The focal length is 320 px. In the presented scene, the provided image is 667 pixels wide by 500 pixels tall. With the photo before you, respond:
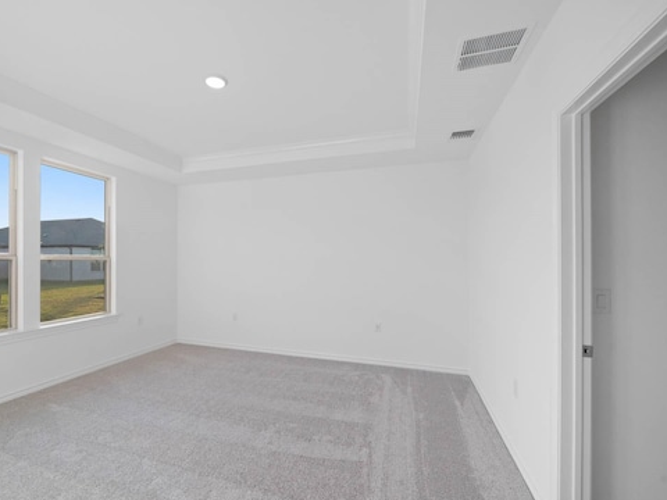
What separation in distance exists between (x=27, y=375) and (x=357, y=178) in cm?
419

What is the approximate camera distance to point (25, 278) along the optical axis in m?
2.74

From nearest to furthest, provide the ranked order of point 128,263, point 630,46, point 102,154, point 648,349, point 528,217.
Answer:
point 630,46, point 648,349, point 528,217, point 102,154, point 128,263

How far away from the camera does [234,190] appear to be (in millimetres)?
4619

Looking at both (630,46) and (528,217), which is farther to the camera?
(528,217)

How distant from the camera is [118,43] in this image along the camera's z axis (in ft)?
6.28

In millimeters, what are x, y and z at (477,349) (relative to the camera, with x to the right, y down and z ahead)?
(1452, 1050, 3475)

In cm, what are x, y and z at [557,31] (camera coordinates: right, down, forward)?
(104, -103, 170)

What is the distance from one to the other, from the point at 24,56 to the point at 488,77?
10.1 ft

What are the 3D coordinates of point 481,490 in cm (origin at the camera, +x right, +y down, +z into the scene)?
(82, 138, 186)

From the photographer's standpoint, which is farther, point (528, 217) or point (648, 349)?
point (528, 217)

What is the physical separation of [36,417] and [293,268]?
3037 mm

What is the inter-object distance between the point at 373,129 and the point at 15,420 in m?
4.13

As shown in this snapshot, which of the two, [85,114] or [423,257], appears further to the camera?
[423,257]

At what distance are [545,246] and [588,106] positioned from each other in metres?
0.65

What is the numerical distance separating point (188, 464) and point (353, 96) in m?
3.00

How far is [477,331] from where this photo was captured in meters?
3.49

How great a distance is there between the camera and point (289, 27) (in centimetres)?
190

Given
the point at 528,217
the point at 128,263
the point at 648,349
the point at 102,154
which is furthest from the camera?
the point at 128,263

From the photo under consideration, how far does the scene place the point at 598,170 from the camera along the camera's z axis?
1.72 meters

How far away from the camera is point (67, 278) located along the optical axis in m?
3.30

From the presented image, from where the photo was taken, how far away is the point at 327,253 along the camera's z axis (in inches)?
169

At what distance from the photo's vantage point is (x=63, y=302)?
322cm
